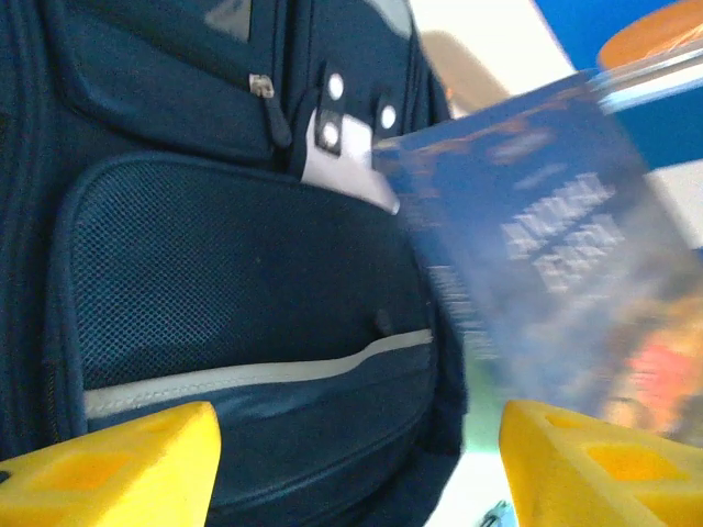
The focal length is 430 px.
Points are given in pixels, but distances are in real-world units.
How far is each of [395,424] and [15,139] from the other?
0.243 metres

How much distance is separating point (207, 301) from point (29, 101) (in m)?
0.100

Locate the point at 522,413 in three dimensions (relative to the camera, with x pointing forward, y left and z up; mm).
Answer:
(83, -33, -29)

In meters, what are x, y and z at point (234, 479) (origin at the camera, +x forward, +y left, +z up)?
(0.189, 0.052, -0.096)

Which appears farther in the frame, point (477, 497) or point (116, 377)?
point (477, 497)

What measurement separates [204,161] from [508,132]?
0.135m

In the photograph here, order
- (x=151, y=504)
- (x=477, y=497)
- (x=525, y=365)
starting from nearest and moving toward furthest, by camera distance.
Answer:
(x=151, y=504), (x=525, y=365), (x=477, y=497)

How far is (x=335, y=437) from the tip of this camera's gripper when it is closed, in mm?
154

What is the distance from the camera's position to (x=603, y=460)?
2.82 inches

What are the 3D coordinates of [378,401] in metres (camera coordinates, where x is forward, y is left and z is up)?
(0.267, -0.016, -0.086)

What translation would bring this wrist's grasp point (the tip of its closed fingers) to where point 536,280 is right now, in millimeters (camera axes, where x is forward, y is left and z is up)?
(68, -67, 28)

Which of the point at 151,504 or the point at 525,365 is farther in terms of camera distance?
the point at 525,365

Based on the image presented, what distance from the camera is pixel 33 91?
157 millimetres

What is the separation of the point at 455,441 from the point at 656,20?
51.4 cm

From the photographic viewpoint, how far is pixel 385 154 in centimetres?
14.4

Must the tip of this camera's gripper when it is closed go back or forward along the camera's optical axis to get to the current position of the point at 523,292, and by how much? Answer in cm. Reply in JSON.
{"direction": "forward", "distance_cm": 6.3}

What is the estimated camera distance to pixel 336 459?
0.762ft

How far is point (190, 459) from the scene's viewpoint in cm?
8.1

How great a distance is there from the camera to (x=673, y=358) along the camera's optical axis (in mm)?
189

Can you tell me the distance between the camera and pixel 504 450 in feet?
0.301

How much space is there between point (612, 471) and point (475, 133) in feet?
0.410

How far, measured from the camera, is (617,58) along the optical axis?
554 millimetres

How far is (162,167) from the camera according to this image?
18.6 centimetres

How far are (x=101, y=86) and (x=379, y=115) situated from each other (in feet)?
0.661

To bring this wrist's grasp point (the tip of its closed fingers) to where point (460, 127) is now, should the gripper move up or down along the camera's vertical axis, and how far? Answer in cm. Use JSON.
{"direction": "up", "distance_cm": 8.5}

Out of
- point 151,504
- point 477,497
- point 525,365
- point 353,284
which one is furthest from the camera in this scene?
point 477,497

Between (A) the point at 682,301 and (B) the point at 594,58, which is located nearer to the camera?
(A) the point at 682,301
